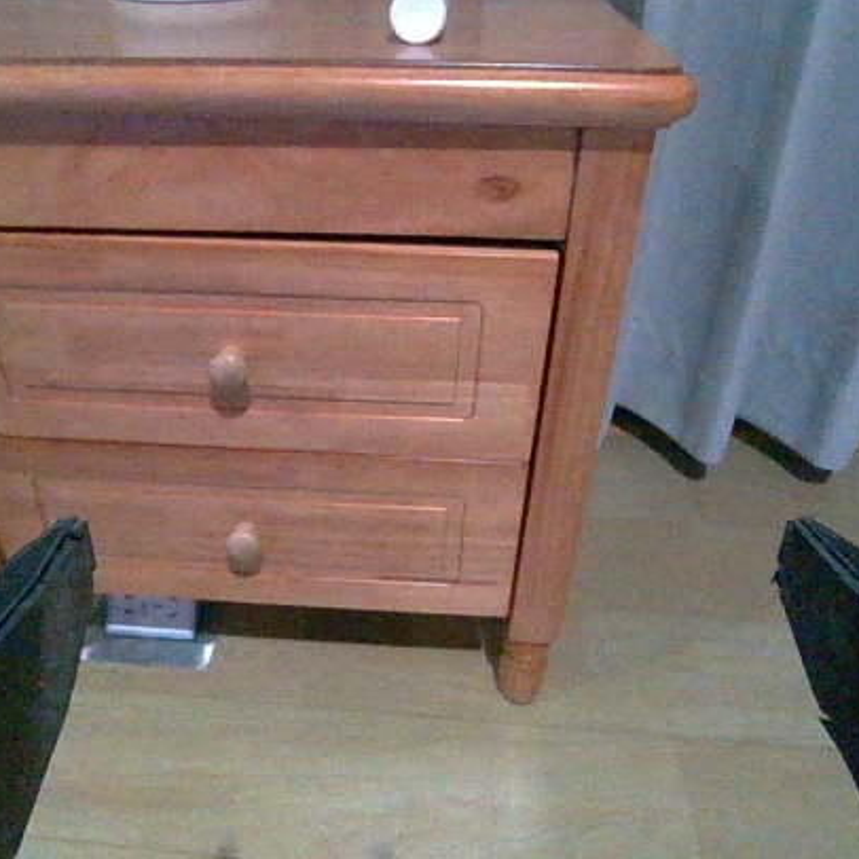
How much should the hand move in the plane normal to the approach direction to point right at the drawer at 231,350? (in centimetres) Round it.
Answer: Left 9 cm / down 18 cm.
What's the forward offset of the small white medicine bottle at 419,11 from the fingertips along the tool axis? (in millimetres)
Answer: 420 mm.
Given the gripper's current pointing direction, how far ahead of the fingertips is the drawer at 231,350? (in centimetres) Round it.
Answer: 37 cm.
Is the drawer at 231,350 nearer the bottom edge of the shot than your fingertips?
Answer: No.
